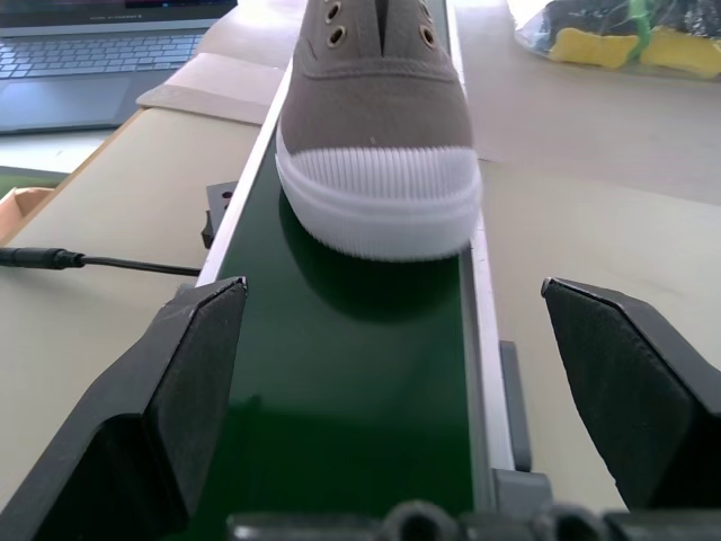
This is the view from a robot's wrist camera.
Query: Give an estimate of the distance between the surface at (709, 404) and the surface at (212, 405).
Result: 75 mm
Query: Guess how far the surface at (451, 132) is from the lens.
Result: 141 mm
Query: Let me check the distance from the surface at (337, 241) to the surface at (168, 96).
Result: 275 mm
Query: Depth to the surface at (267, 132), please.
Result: 206 mm
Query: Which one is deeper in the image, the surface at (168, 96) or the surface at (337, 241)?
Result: the surface at (168, 96)
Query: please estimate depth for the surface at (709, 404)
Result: 59 mm
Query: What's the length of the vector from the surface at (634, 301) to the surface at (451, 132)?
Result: 82 mm
